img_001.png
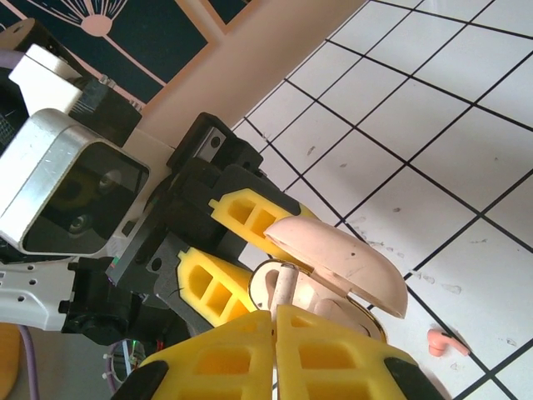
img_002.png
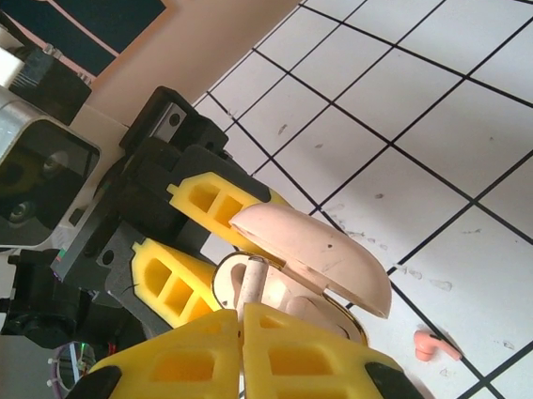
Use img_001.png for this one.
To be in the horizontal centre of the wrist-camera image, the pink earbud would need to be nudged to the left.
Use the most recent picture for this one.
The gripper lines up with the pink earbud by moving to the right.
